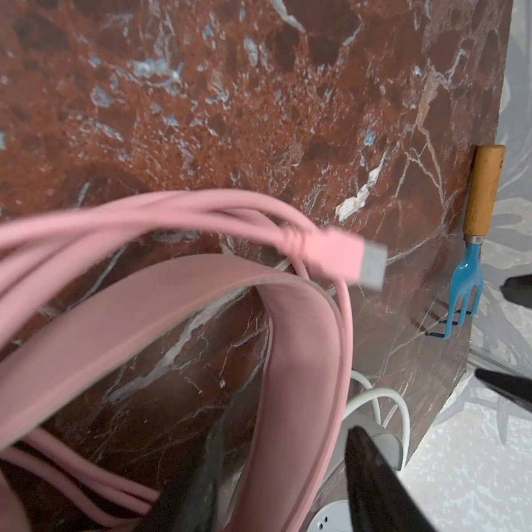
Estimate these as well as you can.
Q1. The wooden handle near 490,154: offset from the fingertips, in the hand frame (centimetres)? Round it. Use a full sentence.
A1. Go 20 cm to the right, 5 cm up and 22 cm forward.

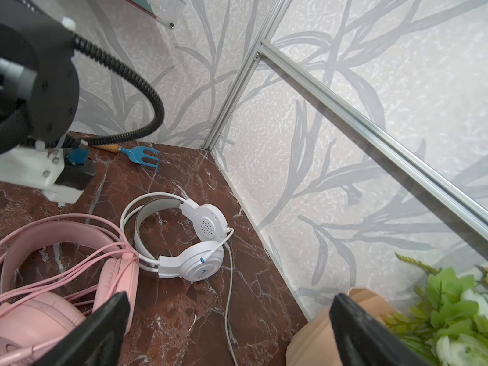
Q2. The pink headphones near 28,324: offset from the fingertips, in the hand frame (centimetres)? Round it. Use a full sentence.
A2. Go 21 cm to the left, 14 cm down and 7 cm forward.

